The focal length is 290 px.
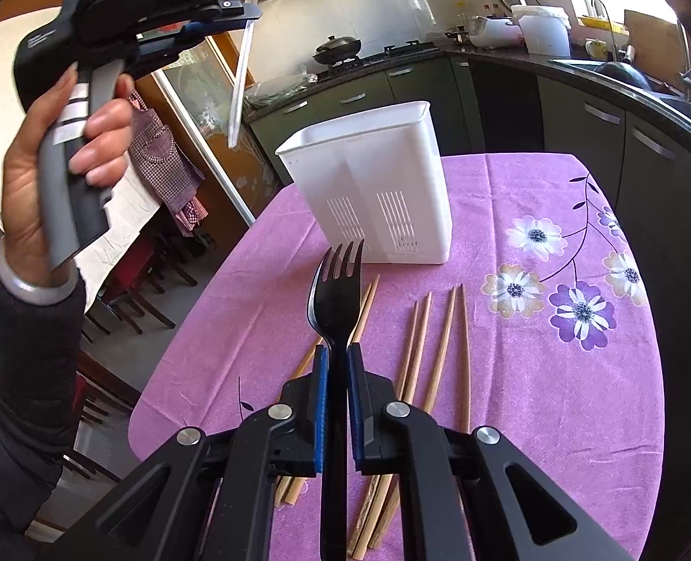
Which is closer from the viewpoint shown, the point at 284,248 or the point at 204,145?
the point at 284,248

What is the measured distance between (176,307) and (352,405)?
2.169m

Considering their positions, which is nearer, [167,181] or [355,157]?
[355,157]

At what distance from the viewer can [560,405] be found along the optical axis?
6.27 inches

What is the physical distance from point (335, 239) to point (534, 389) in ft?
0.821

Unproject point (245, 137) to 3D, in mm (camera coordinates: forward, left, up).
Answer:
(1526, 592, 862)

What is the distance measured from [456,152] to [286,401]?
199.5 centimetres

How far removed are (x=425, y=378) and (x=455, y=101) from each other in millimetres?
1798

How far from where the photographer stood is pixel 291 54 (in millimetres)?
1628

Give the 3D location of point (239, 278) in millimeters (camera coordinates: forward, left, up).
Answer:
(424, 160, 4)

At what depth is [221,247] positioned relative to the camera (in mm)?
1575

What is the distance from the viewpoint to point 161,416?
287mm

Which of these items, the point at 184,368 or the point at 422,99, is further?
the point at 422,99

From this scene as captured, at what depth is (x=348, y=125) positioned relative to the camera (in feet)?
0.866

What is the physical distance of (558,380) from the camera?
172 mm

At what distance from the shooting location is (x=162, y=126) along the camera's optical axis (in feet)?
3.252

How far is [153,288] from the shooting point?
7.340 feet

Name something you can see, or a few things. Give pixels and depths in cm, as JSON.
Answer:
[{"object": "black fork", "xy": [335, 314], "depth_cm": 12.6}, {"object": "white holder", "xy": [373, 181], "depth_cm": 24.3}, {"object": "pink flowered tablecloth", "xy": [548, 399], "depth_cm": 16.7}]
